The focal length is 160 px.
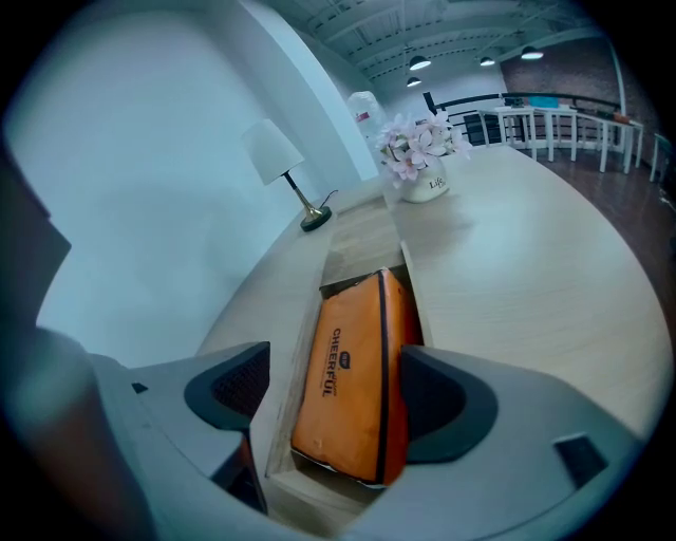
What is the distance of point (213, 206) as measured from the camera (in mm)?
502

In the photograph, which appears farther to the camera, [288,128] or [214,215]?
[288,128]

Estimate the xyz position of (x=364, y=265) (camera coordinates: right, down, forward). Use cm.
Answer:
(3.4, -0.3, 18.5)

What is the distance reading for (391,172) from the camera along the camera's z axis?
0.30m

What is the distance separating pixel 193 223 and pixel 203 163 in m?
0.26

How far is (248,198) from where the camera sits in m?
0.62

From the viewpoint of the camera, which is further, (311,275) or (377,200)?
(311,275)

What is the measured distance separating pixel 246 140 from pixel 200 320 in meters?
0.61

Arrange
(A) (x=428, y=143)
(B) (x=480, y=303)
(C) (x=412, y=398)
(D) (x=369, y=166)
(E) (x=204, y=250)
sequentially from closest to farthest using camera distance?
(C) (x=412, y=398) < (B) (x=480, y=303) < (A) (x=428, y=143) < (E) (x=204, y=250) < (D) (x=369, y=166)

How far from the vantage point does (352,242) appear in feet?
0.77

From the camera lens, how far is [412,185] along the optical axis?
32.7 cm

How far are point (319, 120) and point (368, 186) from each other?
2.013ft

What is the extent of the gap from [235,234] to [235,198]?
0.515 ft

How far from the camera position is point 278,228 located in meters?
0.75

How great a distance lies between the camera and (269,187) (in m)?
0.71

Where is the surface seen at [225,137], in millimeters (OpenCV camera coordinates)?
(-494, -586, 507)

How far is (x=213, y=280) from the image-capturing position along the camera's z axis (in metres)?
0.50

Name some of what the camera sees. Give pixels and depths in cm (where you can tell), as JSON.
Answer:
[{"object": "long wooden container", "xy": [359, 248], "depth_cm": 21.3}, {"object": "orange tissue pack", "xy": [354, 371]}, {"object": "lamp", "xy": [277, 160], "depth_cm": 41.0}]
